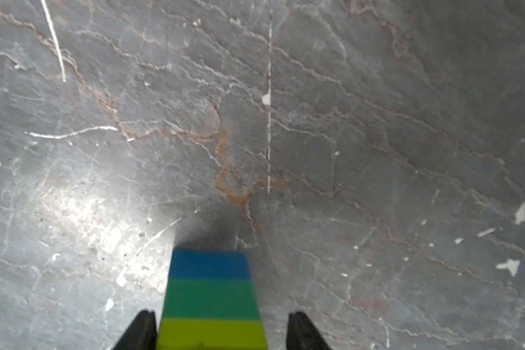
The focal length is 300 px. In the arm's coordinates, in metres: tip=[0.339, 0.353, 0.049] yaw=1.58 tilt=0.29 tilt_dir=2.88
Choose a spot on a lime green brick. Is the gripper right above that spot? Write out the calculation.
Lime green brick: at (212, 338)
Where the gripper would land: (229, 324)
Error right in the picture ~ -0.005 m
Error up in the picture ~ 0.003 m
Picture right, in the arm's axes = (cos(yaw), sin(yaw)) = (cos(1.58), sin(1.58)) = (-0.009, 1.000)
Picture up, in the arm's axes = (-sin(yaw), cos(yaw)) = (-1.000, -0.009)
Move = error right * picture right + error up * picture up = -0.005 * (-0.009, 1.000) + 0.003 * (-1.000, -0.009) = (-0.003, -0.005) m
Goal = tip + move = (0.339, 0.353) + (-0.003, -0.005) = (0.336, 0.348) m
Length of the move = sqrt((-0.003)**2 + (-0.005)**2) = 0.006 m
Lined up (within 0.02 m)? 0.006 < 0.02, so yes
